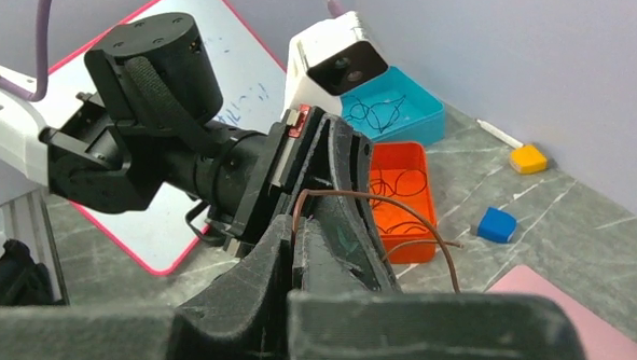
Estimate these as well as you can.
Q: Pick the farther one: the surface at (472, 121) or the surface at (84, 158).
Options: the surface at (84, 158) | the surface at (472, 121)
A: the surface at (472, 121)
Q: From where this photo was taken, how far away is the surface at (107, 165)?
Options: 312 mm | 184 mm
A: 312 mm
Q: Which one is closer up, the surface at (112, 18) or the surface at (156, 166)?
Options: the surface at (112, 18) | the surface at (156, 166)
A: the surface at (156, 166)
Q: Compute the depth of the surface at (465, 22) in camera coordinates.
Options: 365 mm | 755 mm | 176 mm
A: 755 mm
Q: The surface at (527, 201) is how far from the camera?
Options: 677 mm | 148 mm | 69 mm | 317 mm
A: 677 mm
